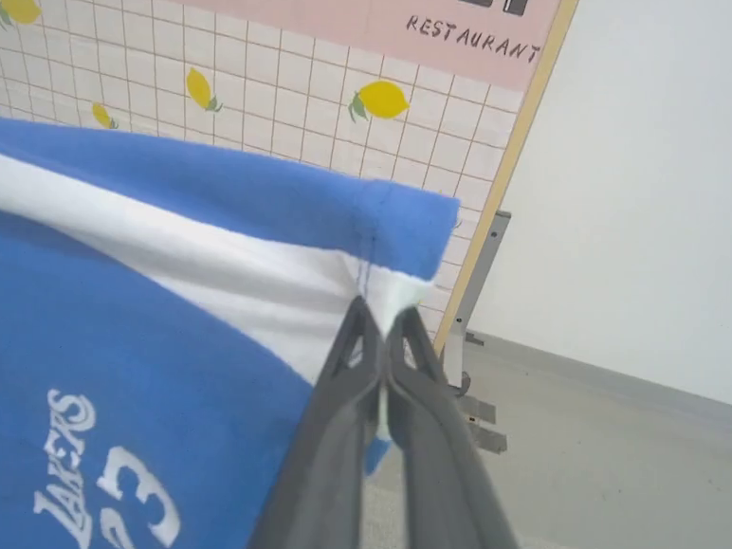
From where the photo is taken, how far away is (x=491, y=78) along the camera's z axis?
0.61 metres

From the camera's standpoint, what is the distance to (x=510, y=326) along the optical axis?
100.1 cm

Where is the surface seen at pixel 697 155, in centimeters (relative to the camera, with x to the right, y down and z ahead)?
(53.3, -19.2, 74.0)

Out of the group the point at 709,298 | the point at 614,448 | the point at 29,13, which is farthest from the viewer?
the point at 614,448

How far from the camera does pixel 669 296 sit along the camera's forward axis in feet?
2.88

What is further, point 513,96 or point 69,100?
point 69,100

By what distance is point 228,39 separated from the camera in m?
0.66

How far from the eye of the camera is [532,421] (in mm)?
973

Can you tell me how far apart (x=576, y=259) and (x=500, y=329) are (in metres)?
0.22

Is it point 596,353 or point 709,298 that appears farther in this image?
point 596,353

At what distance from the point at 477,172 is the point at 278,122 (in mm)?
308

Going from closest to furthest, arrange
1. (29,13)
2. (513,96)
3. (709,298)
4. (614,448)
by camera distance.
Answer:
(513,96) → (29,13) → (709,298) → (614,448)

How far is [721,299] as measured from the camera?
85.7 cm

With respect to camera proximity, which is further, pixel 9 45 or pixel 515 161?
pixel 9 45

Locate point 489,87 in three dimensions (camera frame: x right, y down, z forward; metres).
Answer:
(0.165, -0.248, 0.616)

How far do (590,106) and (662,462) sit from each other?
2.368 ft

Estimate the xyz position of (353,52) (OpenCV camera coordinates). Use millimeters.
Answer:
(-17, -303, 633)

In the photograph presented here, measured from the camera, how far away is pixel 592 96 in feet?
2.40

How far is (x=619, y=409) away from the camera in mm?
1037

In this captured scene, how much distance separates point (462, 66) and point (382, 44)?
0.11m

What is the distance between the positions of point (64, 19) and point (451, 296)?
29.44 inches

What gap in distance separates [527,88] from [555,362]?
63.7 centimetres

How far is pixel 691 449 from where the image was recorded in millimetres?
983
